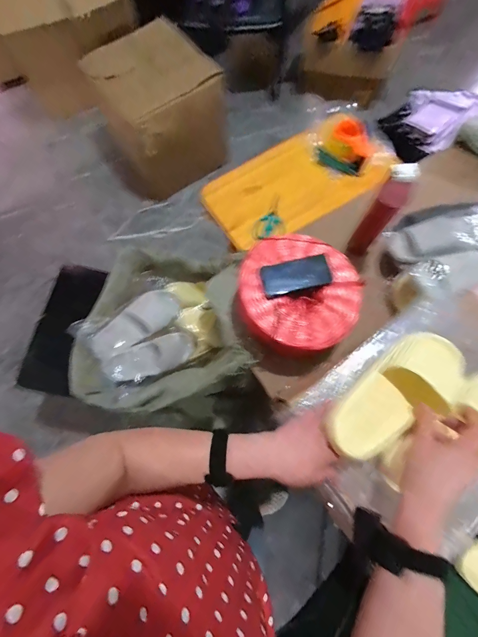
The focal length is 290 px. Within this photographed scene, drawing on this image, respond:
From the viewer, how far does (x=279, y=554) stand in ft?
3.572

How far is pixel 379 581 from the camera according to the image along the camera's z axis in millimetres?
323

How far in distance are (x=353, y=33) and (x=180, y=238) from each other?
4.991 feet

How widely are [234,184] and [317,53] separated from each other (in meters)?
1.559

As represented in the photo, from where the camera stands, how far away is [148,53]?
1443 mm

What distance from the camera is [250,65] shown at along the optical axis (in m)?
1.765

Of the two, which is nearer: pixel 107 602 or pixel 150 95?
pixel 107 602

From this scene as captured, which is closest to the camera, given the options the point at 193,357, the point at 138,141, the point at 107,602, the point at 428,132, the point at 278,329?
the point at 107,602

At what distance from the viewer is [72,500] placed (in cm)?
30.3

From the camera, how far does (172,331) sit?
871 millimetres

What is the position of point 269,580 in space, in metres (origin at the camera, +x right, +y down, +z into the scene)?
(0.113, 0.952, 1.051)

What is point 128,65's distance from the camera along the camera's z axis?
4.714 ft

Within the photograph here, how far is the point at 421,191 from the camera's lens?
1.066 meters

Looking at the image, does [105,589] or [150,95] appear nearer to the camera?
[105,589]

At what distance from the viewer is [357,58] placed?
1717mm

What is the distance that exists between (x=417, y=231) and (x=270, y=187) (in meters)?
0.439

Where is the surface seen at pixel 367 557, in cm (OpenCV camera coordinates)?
(16.5, 30.7, 37.2)

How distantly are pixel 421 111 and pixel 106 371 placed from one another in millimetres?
1464

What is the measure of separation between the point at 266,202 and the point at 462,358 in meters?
0.656

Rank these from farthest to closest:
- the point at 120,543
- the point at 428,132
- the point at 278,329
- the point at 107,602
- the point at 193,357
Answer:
the point at 428,132, the point at 193,357, the point at 278,329, the point at 120,543, the point at 107,602

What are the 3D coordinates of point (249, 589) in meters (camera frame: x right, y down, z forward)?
(0.011, 0.302, 0.322)

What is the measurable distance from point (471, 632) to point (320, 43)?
255.5 centimetres

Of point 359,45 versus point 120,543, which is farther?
point 359,45
